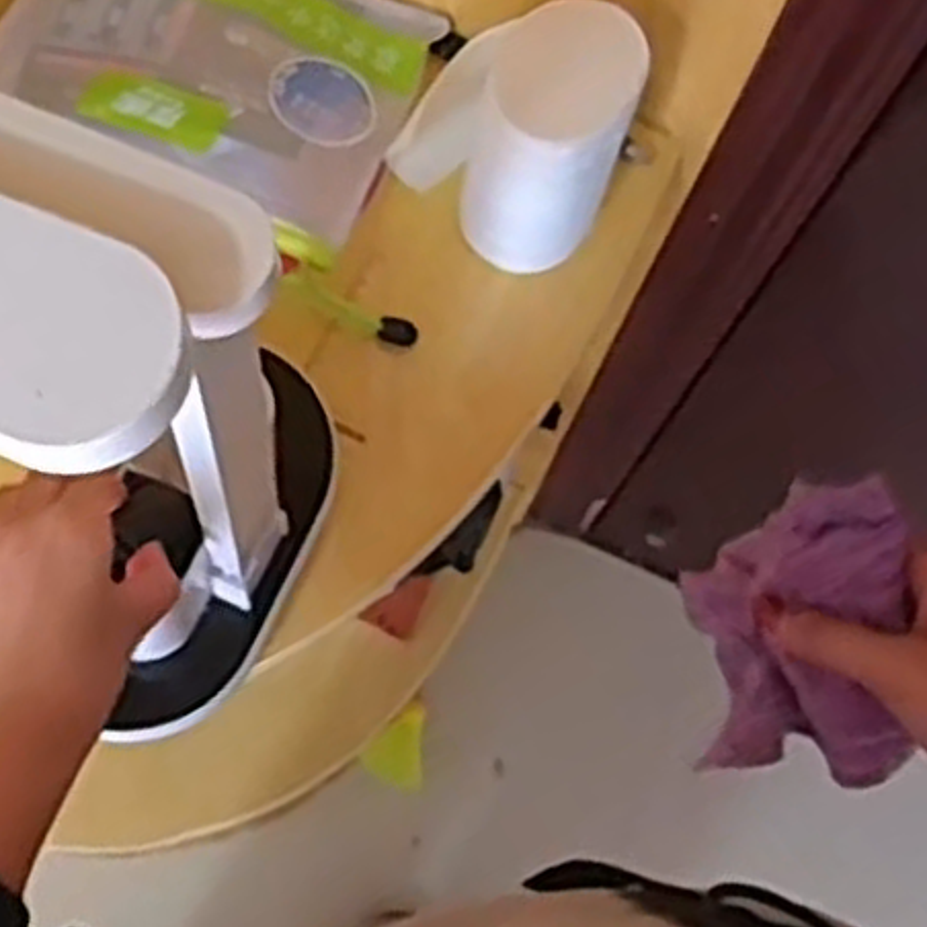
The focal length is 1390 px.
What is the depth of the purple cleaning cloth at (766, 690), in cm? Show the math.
Edge pixels: (852, 481), (852, 790)
Real span ≈ 11.7 cm
Apparent span = 790 - 481 = 309 px
Depth = focal length * real span / apparent span = 1390 * 11.7 / 309 = 52.6 cm
